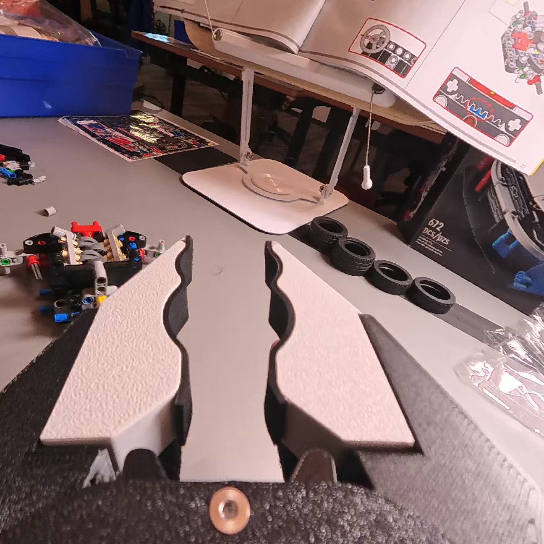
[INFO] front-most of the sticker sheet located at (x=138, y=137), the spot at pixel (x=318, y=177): The sticker sheet located at (x=138, y=137)
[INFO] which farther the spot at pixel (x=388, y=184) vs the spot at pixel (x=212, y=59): The spot at pixel (x=388, y=184)
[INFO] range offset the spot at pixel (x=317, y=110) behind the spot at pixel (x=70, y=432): 247.3 centimetres
